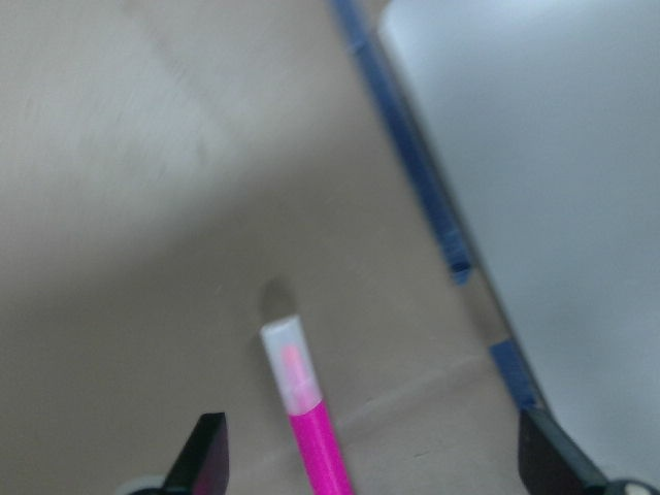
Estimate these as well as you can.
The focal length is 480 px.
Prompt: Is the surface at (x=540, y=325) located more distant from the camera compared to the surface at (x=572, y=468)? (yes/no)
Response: yes

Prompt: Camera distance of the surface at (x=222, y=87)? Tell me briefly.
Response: 7.5 inches, roughly.

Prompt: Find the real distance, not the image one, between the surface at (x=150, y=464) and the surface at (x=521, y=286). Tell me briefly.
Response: Approximately 6.9 inches.

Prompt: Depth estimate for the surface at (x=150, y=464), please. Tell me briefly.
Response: I'd say 8.2 inches.

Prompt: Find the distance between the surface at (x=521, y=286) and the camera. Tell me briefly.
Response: Roughly 7.7 inches from the viewpoint.

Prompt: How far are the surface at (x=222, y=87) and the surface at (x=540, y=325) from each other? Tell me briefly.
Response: approx 6.4 inches

